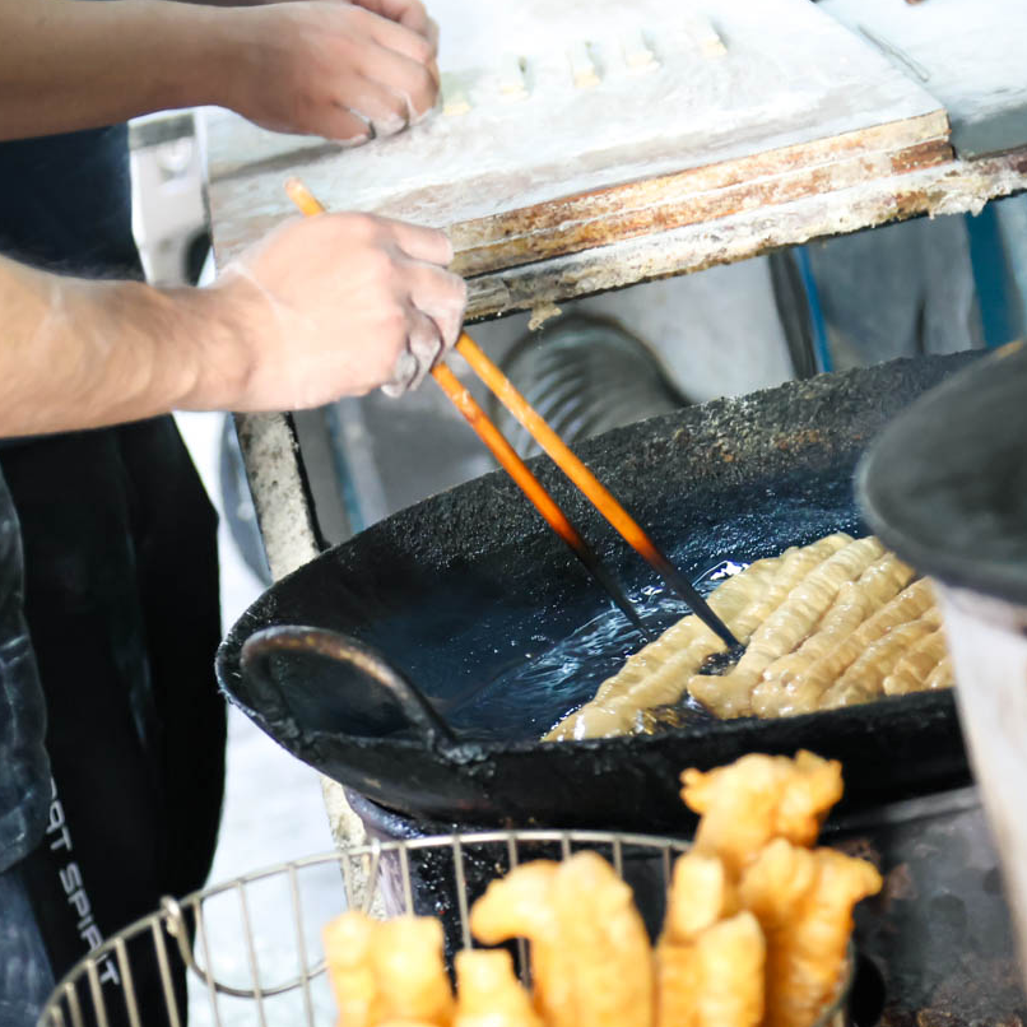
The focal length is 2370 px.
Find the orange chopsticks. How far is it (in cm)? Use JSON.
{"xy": [560, 459], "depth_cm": 154.5}
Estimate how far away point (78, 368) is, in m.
1.302
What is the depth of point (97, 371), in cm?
131.1
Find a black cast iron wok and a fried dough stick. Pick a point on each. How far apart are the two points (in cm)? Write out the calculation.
Black cast iron wok: at (517, 610), depth: about 172.1 cm
Fried dough stick: at (689, 645), depth: about 158.8 cm
Gap across the image: about 11.8 cm
Depth gap = 172.1 - 158.8 = 13.3 cm
Total distance = sqrt(gap across the image^2 + depth gap^2) = sqrt(11.8^2 + 13.3^2) = 17.8 cm
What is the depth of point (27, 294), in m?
1.280
